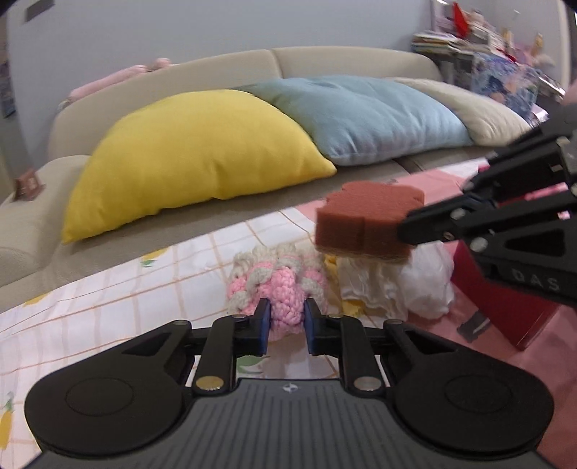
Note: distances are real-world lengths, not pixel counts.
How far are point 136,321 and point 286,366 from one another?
0.153 m

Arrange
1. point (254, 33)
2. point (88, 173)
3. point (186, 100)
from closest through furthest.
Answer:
point (88, 173)
point (186, 100)
point (254, 33)

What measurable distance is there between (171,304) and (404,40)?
5.815 feet

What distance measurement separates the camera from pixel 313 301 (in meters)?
0.138

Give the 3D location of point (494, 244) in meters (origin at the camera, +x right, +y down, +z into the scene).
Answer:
(0.073, 0.001, 0.076)

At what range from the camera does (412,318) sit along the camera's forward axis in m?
0.203

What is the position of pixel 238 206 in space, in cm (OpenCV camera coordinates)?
(-7.6, -5.0, 38.5)

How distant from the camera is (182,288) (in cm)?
25.6

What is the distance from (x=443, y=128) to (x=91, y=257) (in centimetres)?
68.9

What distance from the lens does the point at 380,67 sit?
104.5 cm

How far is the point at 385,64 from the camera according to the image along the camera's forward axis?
1052 mm

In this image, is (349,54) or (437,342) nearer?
(437,342)

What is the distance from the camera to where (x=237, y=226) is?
344 mm

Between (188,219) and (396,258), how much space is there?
305 mm

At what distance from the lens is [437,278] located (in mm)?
190

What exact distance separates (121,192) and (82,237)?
11.1cm

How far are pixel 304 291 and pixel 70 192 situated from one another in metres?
0.707

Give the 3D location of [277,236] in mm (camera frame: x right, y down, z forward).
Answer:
(-15, -6, 310)

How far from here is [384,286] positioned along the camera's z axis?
0.608 ft

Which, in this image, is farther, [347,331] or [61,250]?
[61,250]

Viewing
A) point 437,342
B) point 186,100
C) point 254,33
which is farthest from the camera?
point 254,33

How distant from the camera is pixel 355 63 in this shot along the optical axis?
1.007 m

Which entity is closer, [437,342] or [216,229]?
[437,342]
